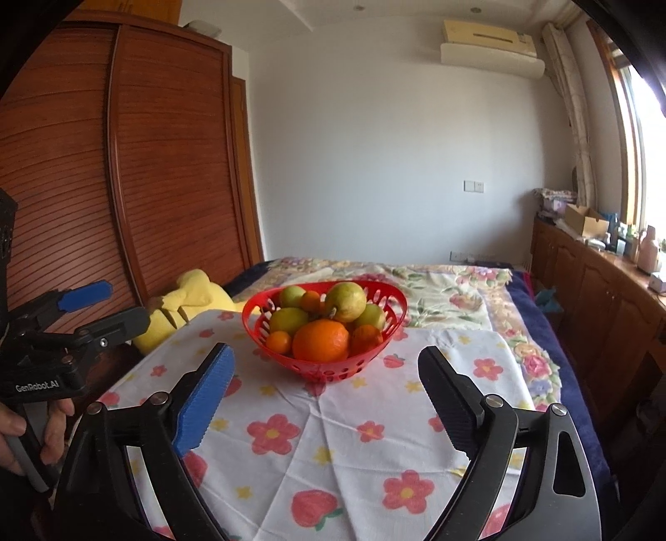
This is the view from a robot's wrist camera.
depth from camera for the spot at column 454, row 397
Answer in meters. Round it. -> 0.08
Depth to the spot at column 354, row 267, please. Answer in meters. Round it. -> 1.44
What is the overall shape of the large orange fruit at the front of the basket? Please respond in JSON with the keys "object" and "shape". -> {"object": "large orange fruit", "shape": "round"}
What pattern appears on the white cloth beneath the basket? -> The white cloth is printed with pink and red flowers, strawberries and small yellow stars.
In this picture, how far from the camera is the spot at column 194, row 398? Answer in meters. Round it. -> 0.07
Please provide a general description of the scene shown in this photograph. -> The photograph shows a room in which a red basket of assorted fruit rests on a patterned cloth, with black gripper jaws in the foreground. A large reddish-brown wooden wardrobe stands on the left, while a wooden cabinet holding various items runs beneath a bright window on the right. An air conditioner is mounted high on the pale wall at the back.
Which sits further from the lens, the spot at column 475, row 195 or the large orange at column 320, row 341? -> spot at column 475, row 195
